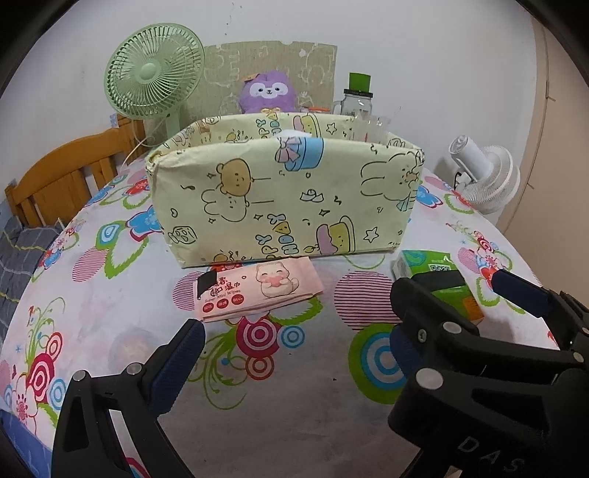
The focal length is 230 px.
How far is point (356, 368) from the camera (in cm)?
12.1
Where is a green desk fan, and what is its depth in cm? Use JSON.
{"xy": [156, 86], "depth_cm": 26.8}
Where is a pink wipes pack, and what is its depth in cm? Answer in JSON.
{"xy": [264, 286], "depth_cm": 15.2}
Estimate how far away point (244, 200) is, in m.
0.136
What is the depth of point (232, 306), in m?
0.139
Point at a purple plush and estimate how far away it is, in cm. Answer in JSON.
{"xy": [271, 90], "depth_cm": 42.1}
